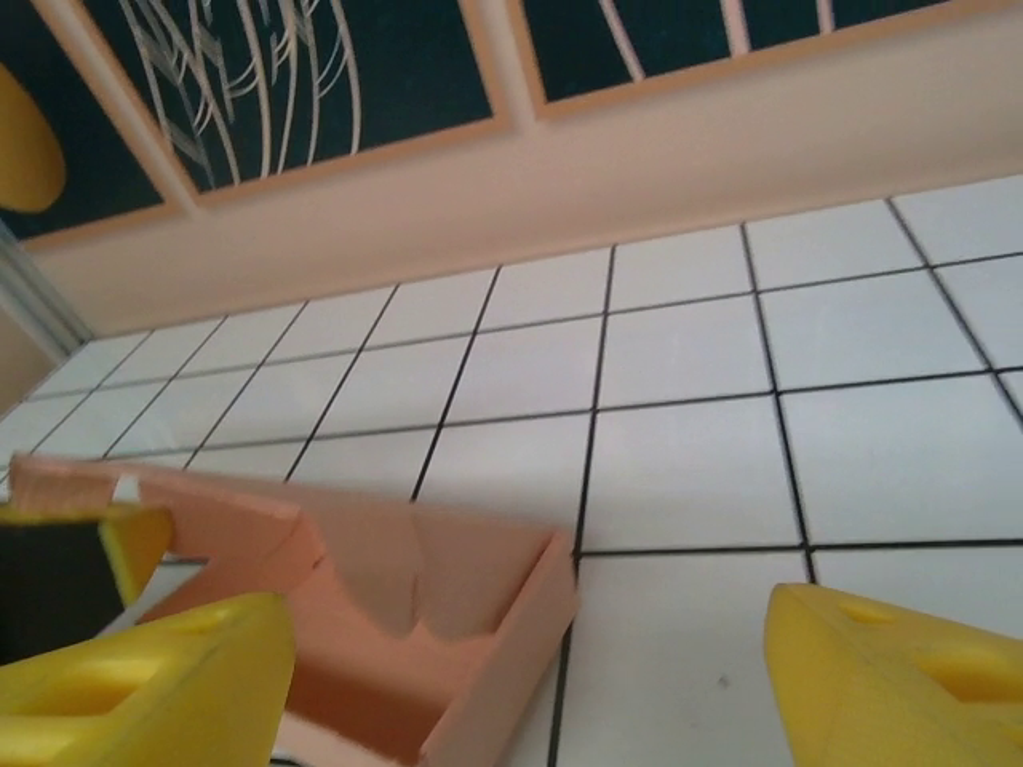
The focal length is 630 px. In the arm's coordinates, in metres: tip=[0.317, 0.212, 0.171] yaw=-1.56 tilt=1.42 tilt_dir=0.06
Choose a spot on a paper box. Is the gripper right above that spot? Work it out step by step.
Paper box: pixel (386, 679)
Going straight down, the gripper lands: below the picture
Gap right in the picture ≈ -0.109 m
Gap up in the picture ≈ 0.092 m
Picture right, in the arm's axes = (cos(yaw), sin(yaw)) = (cos(-1.56), sin(-1.56)) = (0.011, -1.000)
Picture up, in the arm's axes = (-sin(yaw), cos(yaw)) = (1.000, 0.011)
Move = gap right × picture right + gap up × picture up = -0.109 × (0.011, -1.000) + 0.092 × (1.000, 0.011) = (0.091, 0.110) m
Goal = tip + move = (0.317, 0.212) + (0.091, 0.110) = (0.408, 0.322) m
Length of the move = √(0.091² + 0.110²) = 0.143 m
Lined up (within 0.02 m)? 0.143 ≥ 0.02, so no
